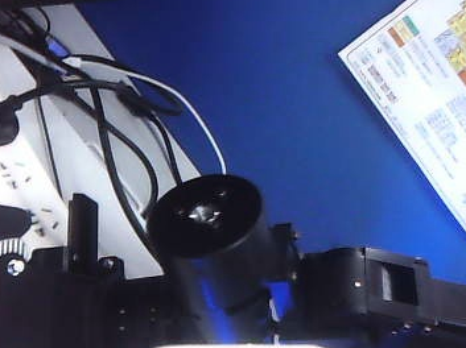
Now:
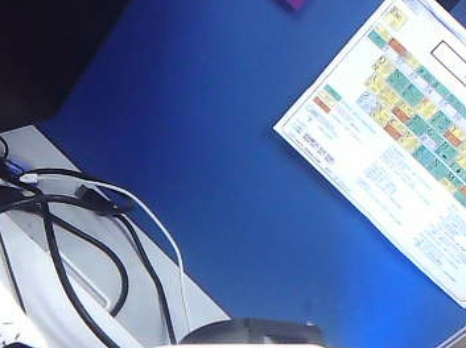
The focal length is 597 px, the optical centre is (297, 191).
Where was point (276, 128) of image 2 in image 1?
[341, 55]
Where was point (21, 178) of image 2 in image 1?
[65, 60]
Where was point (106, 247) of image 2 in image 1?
[138, 149]
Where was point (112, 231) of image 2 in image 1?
[144, 134]
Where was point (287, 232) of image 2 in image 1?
[328, 166]
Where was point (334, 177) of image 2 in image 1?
[392, 117]
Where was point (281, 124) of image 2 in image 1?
[347, 51]
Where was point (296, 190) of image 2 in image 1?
[348, 124]
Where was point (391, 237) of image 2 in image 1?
[439, 190]
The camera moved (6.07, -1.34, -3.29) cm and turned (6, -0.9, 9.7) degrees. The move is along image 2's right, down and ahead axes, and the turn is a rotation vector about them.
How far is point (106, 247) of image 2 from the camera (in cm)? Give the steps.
Same point in image 1: (138, 149)
Lens distortion: small
Without the rotation = (138, 149) rotated by (-6, 0.9, -9.7) degrees = (148, 238)
Parallax in x = 148 − 106 = 42 px
Pixels from centre = 148 − 297 = -149 px
Depth = (focal length × move right − pixels from centre × move ahead) ÷ parallax = (597 × 6.07 − (-149) × (-3.29)) ÷ 42 = (3623.79 − 490.21) ÷ 42 = 3133.58 ÷ 42 = 74.6 cm
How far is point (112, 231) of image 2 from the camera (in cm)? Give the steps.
Same point in image 1: (144, 134)
Lens distortion: small
Without the rotation = (144, 134) rotated by (-6, 0.9, -9.7) degrees = (152, 222)
Parallax in x = 152 − 112 = 40 px
Pixels from centre = 152 − 297 = -145 px
Depth = (focal length × move right − pixels from centre × move ahead) ÷ parallax = (597 × 6.07 − (-145) × (-3.29)) ÷ 40 = (3623.79 − 477.05) ÷ 40 = 3146.74 ÷ 40 = 78.7 cm
